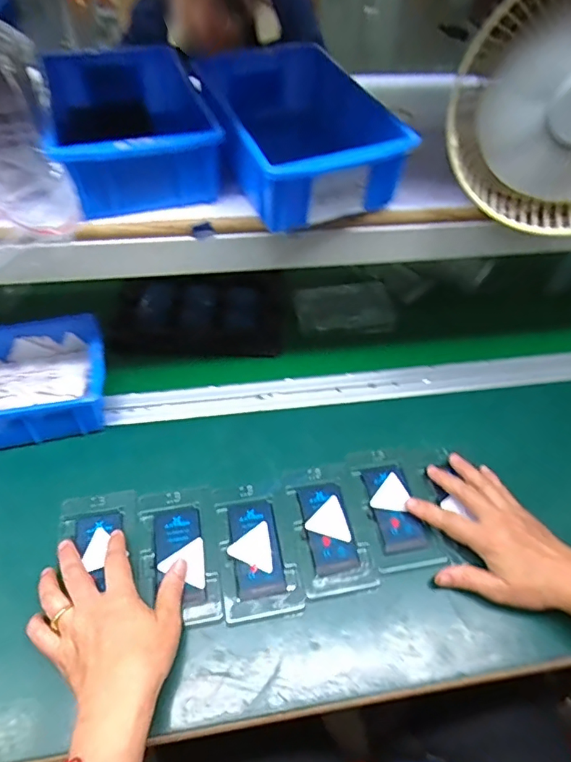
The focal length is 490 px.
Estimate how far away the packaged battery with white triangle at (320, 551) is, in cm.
48.7
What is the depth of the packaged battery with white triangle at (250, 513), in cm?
47.5
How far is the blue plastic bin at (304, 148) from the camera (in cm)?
44.8
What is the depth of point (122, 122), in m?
0.42
